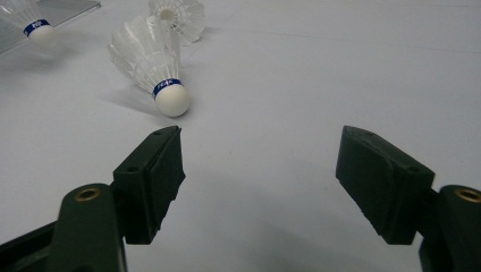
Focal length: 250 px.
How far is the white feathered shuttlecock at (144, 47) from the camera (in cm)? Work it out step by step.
True span ≈ 7.1 cm
Edges: (123, 25), (185, 88)
Span in pixels = sqrt((185 - 123)^2 + (88 - 25)^2) = 88 px
Distance = focal length * true span / span in pixels = 250 * 7.1 / 88 = 20.2 cm
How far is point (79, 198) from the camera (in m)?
0.064
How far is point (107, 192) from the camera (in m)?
0.065
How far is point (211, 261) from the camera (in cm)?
12.0
